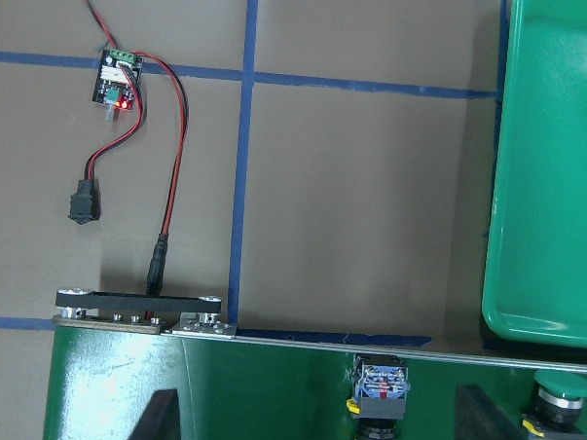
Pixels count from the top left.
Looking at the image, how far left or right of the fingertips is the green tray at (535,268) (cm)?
23.0 centimetres to the right to line up with the green tray at (535,268).
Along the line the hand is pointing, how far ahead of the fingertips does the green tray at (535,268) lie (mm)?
272 millimetres forward.
